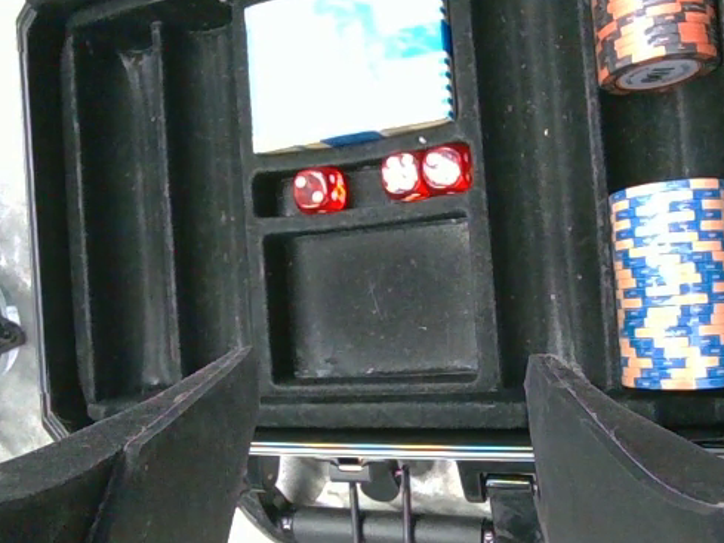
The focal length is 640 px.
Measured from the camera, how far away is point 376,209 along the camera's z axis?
0.891ft

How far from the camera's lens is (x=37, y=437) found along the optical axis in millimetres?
387

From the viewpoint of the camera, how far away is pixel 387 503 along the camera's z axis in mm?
277

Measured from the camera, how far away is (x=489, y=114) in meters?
0.249

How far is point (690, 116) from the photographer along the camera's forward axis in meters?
0.224

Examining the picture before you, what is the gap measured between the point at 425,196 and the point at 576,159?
0.061 meters

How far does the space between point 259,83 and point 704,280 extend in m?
0.196

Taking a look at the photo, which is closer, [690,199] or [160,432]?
[160,432]

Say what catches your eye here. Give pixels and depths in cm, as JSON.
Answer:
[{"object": "blue-and-orange roll", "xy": [675, 281], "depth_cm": 19.5}, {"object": "orange-and-black roll", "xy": [658, 8], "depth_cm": 19.9}, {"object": "blue card deck", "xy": [345, 52], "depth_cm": 26.5}, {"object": "handle", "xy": [390, 533], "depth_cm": 26.6}]

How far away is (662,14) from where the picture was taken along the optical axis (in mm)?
199

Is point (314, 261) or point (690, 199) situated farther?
point (314, 261)

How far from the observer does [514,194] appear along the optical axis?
0.252 m

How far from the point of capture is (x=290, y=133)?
277 millimetres

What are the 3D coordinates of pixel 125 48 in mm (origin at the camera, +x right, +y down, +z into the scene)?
(-117, -111, 332)

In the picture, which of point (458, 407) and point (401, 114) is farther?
point (401, 114)

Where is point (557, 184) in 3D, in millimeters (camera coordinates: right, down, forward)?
(77, -34, 248)

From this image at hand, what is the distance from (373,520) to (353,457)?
0.047 metres

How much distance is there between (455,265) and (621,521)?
192mm
